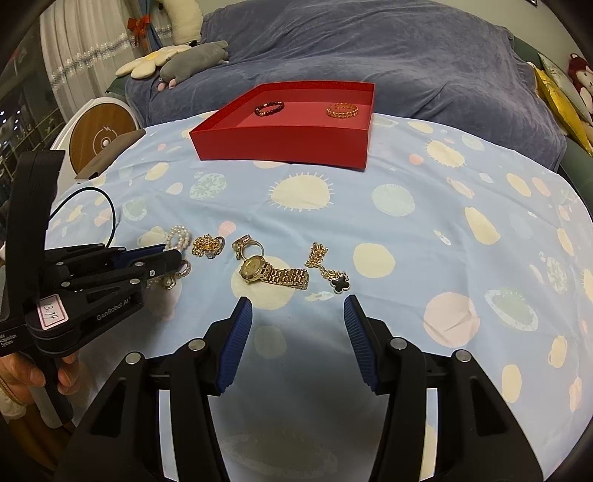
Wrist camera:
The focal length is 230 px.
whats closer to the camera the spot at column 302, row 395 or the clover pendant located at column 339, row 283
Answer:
spot at column 302, row 395
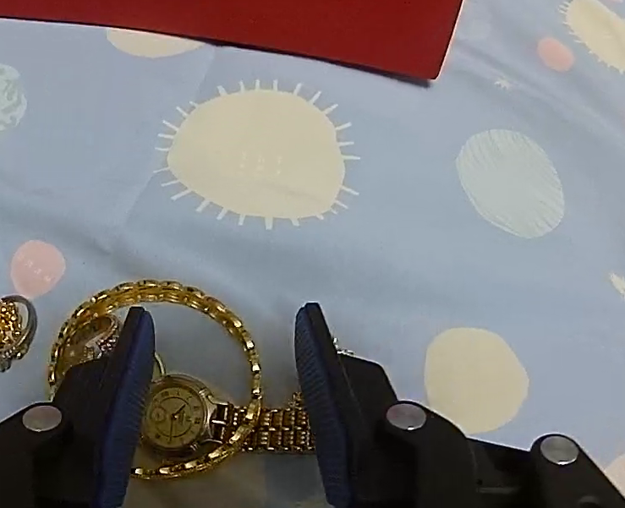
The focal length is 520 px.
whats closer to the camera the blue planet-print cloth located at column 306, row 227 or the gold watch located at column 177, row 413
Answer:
gold watch
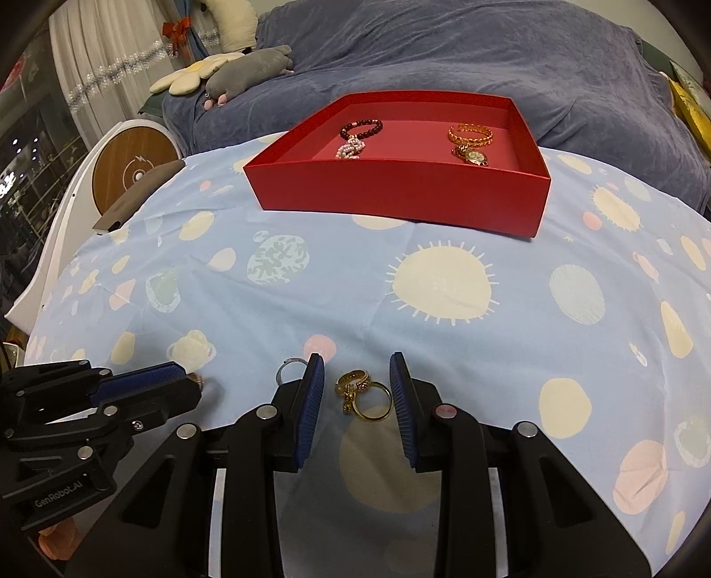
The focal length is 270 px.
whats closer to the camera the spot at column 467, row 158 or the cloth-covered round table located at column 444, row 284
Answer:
cloth-covered round table located at column 444, row 284
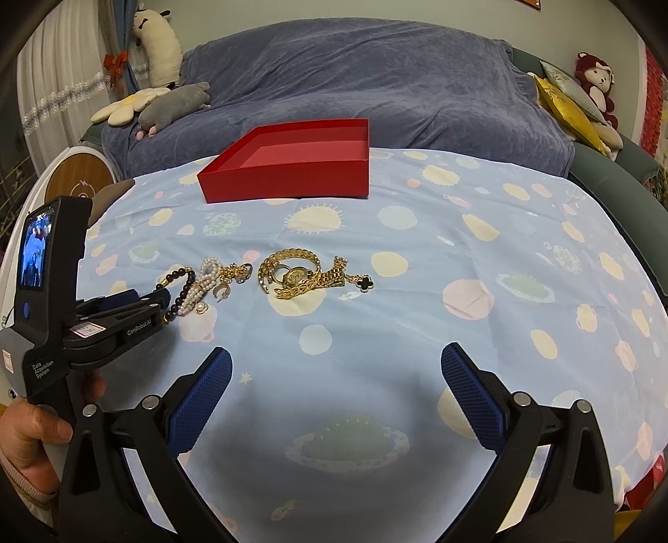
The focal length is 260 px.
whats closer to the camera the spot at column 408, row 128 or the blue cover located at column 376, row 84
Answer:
spot at column 408, row 128
